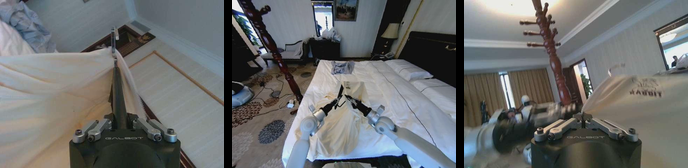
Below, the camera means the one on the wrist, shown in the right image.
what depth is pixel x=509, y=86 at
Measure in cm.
From the lens, pixel x=509, y=86 is about 488 centimetres away.

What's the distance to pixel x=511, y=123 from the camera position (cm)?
Pixel x=511, y=123 appears at a camera distance of 27 centimetres.

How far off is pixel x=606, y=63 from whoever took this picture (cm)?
From where the picture was taken, pixel x=606, y=63 is about 432 centimetres away.

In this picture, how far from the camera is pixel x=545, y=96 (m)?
Pixel x=545, y=96 sits 5.53 metres from the camera.

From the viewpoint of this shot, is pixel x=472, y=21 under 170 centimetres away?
No.

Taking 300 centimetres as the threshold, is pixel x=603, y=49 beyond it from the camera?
Yes.

